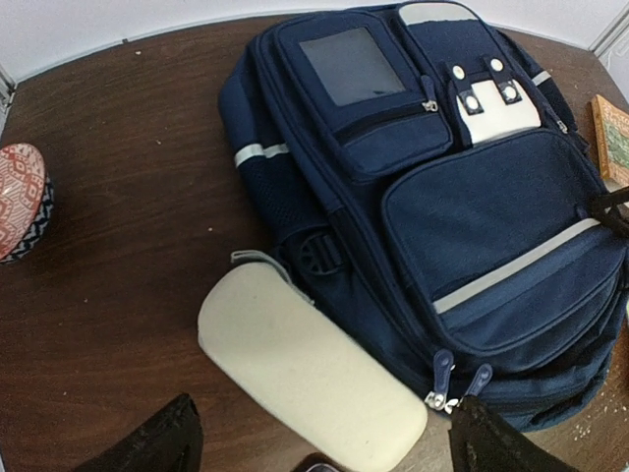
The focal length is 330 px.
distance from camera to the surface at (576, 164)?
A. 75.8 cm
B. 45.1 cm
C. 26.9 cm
C
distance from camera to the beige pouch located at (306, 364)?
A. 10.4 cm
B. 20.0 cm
B
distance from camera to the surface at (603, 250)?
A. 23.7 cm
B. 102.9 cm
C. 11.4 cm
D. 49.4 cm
A
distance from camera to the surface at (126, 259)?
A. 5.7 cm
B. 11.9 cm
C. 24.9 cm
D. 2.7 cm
C
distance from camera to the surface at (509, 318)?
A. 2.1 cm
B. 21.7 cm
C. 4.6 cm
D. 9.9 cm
B
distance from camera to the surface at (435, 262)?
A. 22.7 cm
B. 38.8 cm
A
